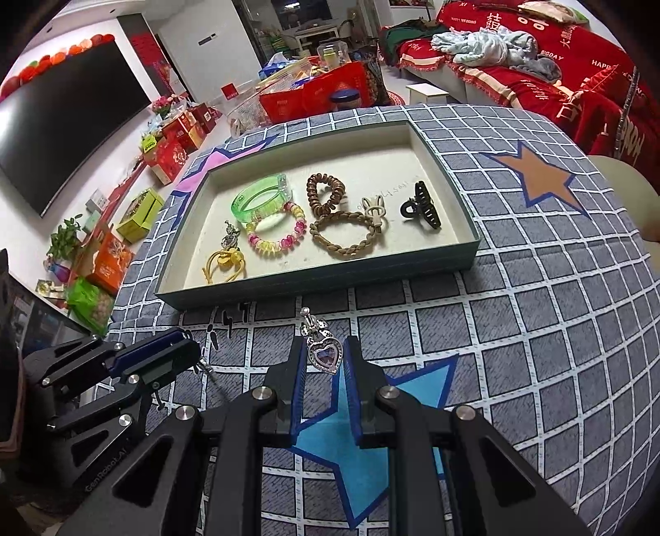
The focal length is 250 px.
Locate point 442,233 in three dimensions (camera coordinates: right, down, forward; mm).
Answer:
(105, -43, 202)

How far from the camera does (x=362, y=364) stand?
3.85 inches

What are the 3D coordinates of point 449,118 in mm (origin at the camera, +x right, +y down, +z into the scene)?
(209, -270, 315)

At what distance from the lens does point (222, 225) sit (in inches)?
11.37

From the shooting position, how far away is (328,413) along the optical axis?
155 mm

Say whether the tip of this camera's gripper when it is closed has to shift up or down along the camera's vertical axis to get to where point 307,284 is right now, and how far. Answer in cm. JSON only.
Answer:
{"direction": "up", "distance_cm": 3.5}

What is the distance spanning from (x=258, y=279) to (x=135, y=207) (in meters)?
1.89

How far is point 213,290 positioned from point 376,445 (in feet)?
0.58

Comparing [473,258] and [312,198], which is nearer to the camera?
[473,258]

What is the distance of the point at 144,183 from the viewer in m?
1.66

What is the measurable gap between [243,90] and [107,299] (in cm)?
134.9

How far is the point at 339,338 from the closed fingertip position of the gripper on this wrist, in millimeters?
54

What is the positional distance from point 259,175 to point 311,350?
0.28m

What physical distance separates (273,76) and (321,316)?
1.07 metres

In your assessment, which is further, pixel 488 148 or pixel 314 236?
pixel 488 148

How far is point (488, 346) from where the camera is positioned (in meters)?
0.15

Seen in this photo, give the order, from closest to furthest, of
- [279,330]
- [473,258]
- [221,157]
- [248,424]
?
[248,424] < [473,258] < [279,330] < [221,157]

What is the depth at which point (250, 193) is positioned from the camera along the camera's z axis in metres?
0.29

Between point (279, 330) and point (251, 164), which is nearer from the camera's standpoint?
point (279, 330)

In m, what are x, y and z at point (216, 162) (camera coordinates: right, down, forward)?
(-0.198, -0.222, 0.405)

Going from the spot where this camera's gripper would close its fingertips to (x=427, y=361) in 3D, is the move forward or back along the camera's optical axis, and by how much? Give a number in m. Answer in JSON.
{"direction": "forward", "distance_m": 0.027}

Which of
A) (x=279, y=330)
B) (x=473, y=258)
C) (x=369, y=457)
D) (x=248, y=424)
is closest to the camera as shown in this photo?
(x=248, y=424)

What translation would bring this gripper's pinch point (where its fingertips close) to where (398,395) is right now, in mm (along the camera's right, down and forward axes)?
(25, 2, -51)

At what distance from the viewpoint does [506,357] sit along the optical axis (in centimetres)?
13.8

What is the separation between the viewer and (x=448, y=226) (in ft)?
0.67

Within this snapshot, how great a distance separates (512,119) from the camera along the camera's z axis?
0.28 metres

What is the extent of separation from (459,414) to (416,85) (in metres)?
1.95
